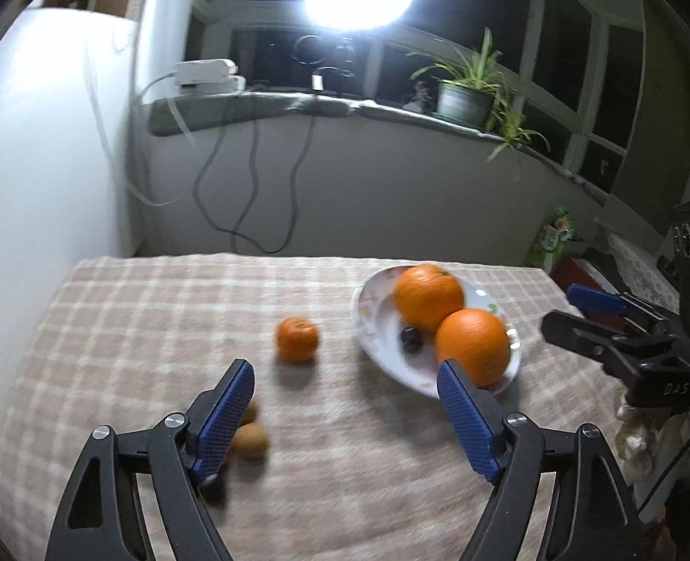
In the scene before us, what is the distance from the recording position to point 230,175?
0.510m

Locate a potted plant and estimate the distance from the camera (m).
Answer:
(466, 96), 0.547 m

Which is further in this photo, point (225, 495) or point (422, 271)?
point (422, 271)

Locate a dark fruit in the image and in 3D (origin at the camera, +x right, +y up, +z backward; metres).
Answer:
(411, 339), at (0.061, -0.054, -0.251)

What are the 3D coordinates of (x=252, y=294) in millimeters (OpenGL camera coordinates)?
(-100, -14, -297)

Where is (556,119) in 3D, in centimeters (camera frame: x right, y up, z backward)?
(138.9, 107.5, -124.3)

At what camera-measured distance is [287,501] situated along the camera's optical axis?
0.463ft

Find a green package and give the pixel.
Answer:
[554,239]

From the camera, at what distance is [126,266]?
0.289 metres

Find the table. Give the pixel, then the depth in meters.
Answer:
(144,312), 0.243 meters

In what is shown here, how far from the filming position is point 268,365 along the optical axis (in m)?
0.231

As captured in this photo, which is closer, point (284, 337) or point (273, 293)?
point (284, 337)

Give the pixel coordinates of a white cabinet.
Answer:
(43, 156)

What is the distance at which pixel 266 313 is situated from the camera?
27.8 cm

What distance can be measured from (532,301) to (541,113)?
1.696 m

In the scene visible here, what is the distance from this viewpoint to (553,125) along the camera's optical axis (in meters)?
1.307

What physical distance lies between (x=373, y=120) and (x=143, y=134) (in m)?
0.488

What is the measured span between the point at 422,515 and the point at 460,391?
133 millimetres

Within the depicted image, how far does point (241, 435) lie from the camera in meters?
0.158

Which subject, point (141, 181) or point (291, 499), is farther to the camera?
point (141, 181)

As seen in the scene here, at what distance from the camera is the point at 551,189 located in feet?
2.310

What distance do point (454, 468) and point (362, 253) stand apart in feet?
1.957

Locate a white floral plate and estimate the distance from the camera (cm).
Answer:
[379, 345], 24.2 cm
